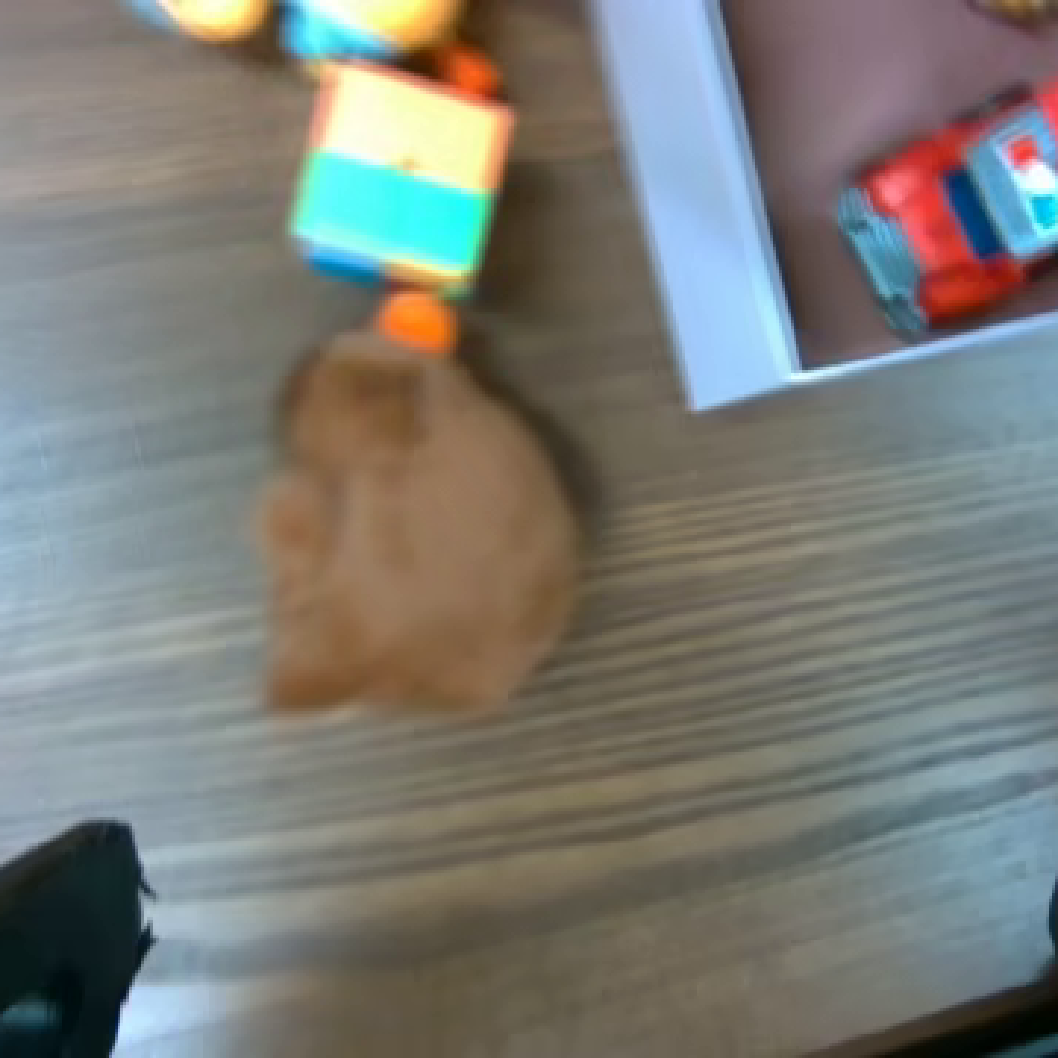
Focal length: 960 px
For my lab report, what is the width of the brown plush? About 8.8 cm.
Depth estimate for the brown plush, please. About 25.6 cm.
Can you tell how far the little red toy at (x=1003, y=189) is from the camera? About 28.5 cm.
